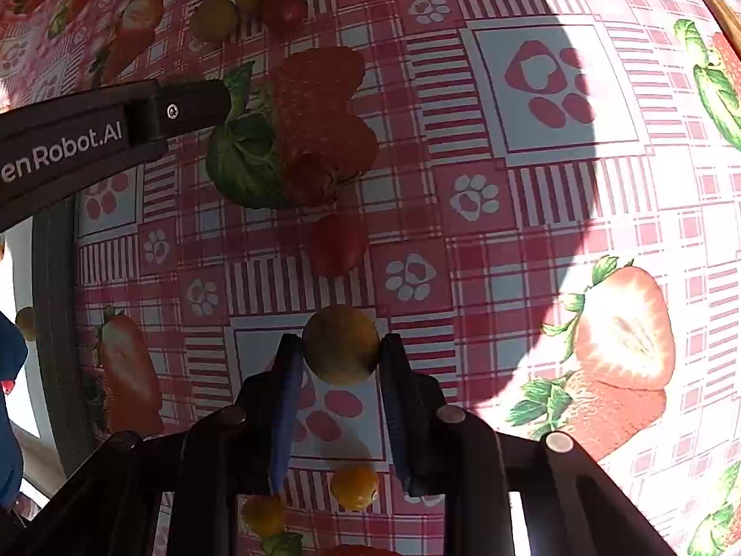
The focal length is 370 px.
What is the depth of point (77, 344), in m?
0.196
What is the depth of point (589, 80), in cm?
11.9
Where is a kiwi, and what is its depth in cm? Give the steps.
Position in the image: (339, 337)
Opposite edges: (337, 384), (343, 305)
Size in the image = √((343 − 337)² + (384 − 305)²) = 79 px
Physical size ≈ 2.5 cm
Distance = focal length × physical size ÷ size in the image = 370 × 2.5 ÷ 79 = 11.7 cm
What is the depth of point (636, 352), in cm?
10.9
